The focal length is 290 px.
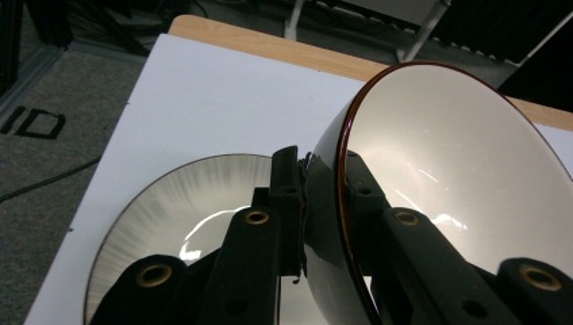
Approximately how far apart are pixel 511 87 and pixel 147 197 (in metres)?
1.75

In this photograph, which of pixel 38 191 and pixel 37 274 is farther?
pixel 38 191

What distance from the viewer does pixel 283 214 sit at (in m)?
0.08

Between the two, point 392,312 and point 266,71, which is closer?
point 392,312

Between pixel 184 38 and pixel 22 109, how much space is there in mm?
925

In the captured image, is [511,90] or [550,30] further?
[550,30]

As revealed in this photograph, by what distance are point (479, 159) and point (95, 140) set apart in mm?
1063

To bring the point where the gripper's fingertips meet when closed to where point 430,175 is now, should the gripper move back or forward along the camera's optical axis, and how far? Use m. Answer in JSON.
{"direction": "forward", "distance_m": 0.061}

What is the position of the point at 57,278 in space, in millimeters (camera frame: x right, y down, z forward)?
(-139, 70, 177)

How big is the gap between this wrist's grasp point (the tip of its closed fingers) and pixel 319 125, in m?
0.22

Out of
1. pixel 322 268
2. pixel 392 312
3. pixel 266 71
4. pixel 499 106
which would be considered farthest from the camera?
pixel 266 71

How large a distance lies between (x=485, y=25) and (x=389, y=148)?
2.54 metres

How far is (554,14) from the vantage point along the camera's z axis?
6.533 ft

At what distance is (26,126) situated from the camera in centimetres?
90.1

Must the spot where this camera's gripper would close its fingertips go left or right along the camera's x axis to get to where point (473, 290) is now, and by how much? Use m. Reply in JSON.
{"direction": "right", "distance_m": 0.023}

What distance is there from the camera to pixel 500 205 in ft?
0.54

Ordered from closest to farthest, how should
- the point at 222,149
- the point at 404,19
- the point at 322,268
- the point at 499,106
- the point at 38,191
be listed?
the point at 322,268
the point at 499,106
the point at 222,149
the point at 38,191
the point at 404,19

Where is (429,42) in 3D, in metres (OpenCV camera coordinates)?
(1.057, -0.892, 2.165)

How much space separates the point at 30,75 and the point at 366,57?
158.7cm

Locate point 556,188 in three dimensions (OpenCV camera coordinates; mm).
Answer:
(137, 13, 148)

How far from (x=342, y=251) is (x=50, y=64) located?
138.7 cm

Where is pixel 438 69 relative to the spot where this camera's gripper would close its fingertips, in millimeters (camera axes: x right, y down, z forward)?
(62, -52, 25)

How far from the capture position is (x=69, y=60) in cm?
110.9

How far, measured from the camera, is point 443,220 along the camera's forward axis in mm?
172

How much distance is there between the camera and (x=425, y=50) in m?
2.06

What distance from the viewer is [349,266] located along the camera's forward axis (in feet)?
0.24

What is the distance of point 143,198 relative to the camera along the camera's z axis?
190mm
